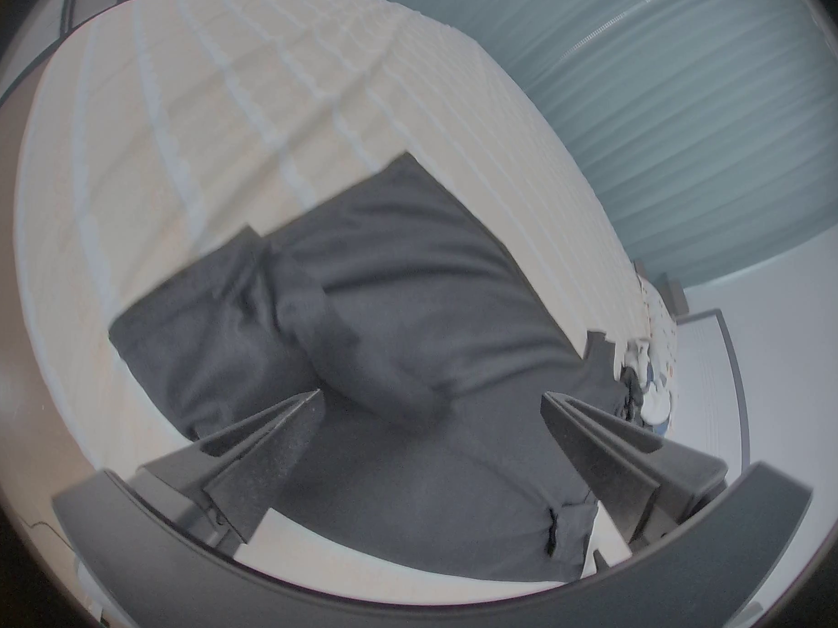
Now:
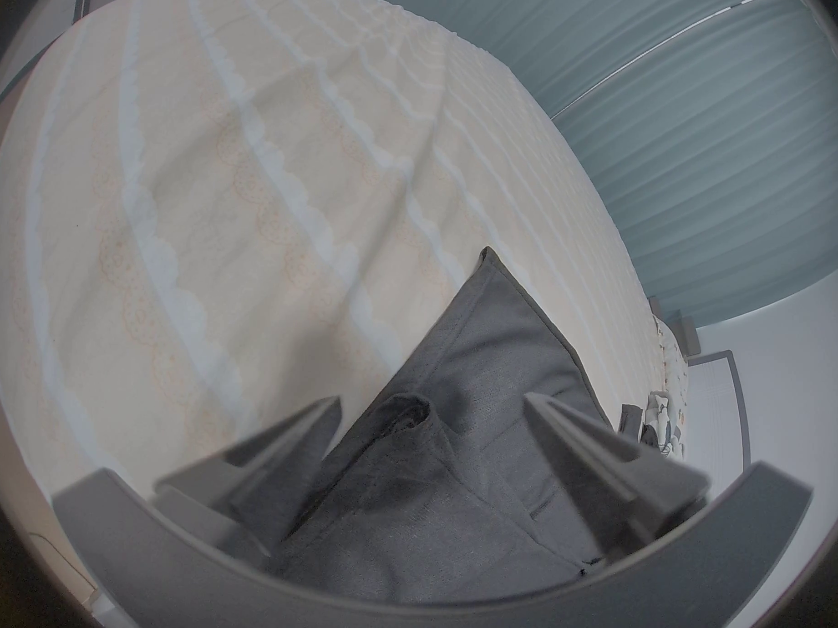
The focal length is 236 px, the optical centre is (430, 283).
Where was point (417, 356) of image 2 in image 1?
[327, 202]
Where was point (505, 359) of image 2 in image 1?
[414, 225]
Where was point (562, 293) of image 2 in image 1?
[497, 205]
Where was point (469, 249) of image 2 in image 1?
[387, 151]
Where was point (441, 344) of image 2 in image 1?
[349, 199]
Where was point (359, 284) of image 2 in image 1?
[290, 156]
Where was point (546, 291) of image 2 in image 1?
[474, 197]
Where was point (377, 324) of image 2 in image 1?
[299, 179]
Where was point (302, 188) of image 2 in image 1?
[259, 109]
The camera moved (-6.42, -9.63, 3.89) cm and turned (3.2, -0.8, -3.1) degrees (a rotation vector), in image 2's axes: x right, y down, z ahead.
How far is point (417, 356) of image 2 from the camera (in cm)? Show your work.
In image 1: (327, 202)
Lens distortion: too large to triangulate
Depth by eye ≈ 12.8 cm
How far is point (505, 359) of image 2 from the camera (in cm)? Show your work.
In image 1: (414, 225)
Lens distortion: small
Corrected for the turn = (414, 225) rotated by (-3.2, 0.8, 3.1) degrees = (420, 238)
Disparity in y = 238 − 359 = -121 px
Pixels from centre = 238 − 283 = -45 px
Depth = (focal length × move down − pixels from centre × move ahead) / disparity = (236 × (-9.63) − (-45) × 3.89) / (-121) = (-2272.68 − (-175.05)) / (-121) = -2097.63 / (-121) = 17.3 cm
